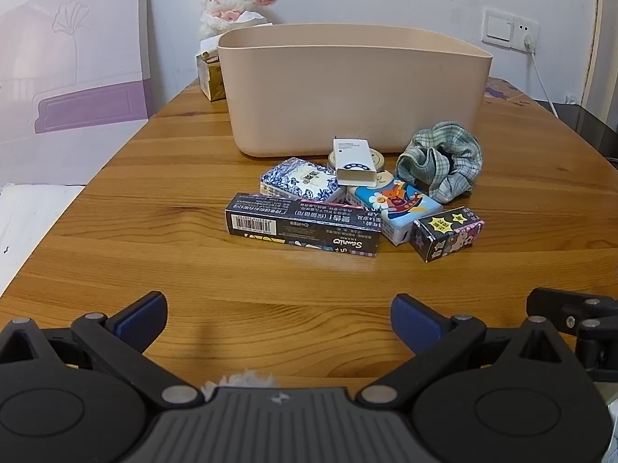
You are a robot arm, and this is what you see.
Measured point to point, the long black Sanrio box at pixel (302, 226) and the small black Hello Kitty box at pixel (448, 233) are 4.0 in apart.
Measured point to point, the tissue box at pixel (211, 74) and the blue-white patterned pack at pixel (302, 181) are 12.5 in apart.
Measured point to point, the beige plastic bin at pixel (352, 85) and the white plush lamb at pixel (234, 3) are 16.8 in apart.
Measured point to point, the white box at pixel (355, 160) and the wooden table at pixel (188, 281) are 6.1 in apart.
